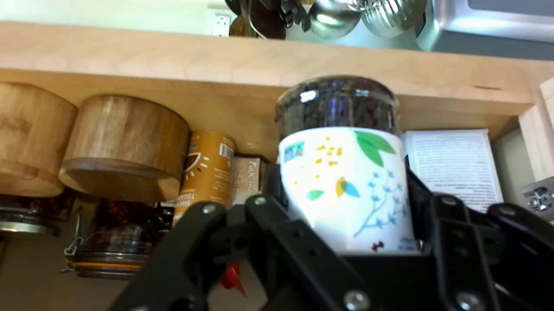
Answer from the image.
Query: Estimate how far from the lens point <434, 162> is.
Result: Around 277 mm
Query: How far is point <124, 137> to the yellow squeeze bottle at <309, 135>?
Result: Yellow squeeze bottle not visible
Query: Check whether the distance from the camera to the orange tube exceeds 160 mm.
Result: Yes
